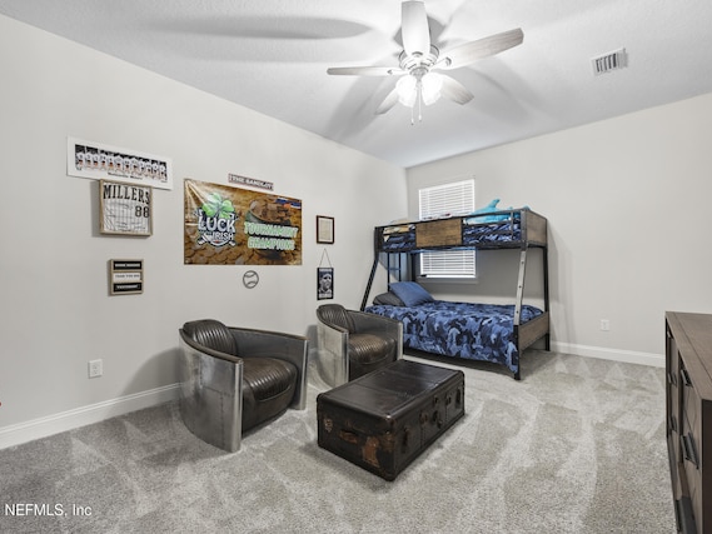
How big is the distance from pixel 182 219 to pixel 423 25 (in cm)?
224

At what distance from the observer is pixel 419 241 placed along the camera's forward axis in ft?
13.5

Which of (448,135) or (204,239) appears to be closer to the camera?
(204,239)

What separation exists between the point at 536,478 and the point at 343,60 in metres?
2.91

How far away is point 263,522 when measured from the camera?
4.58ft

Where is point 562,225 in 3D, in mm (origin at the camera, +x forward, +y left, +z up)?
(3862, -2387, 478)

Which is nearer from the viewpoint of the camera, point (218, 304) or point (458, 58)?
point (458, 58)

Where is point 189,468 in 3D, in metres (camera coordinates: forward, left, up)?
(1.77, 0.89, -1.07)

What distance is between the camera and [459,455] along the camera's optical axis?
1858 mm

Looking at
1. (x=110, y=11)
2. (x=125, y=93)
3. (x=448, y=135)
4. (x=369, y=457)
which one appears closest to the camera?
(x=369, y=457)

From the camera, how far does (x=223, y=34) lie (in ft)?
7.30

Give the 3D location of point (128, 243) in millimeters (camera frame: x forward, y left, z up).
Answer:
(2469, 1689, 177)

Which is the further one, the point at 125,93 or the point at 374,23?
the point at 125,93

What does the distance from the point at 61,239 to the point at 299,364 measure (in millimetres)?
1783

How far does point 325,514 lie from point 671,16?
339 centimetres

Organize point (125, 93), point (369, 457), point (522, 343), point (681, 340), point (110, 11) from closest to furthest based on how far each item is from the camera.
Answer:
point (681, 340) → point (369, 457) → point (110, 11) → point (125, 93) → point (522, 343)

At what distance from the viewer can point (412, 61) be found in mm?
2110

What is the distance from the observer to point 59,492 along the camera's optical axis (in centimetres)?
159

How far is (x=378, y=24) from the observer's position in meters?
2.12

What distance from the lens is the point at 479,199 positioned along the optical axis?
14.7ft

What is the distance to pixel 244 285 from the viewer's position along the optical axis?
3.18 m

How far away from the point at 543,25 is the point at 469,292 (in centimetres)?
311

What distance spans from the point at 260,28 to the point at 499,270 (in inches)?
143
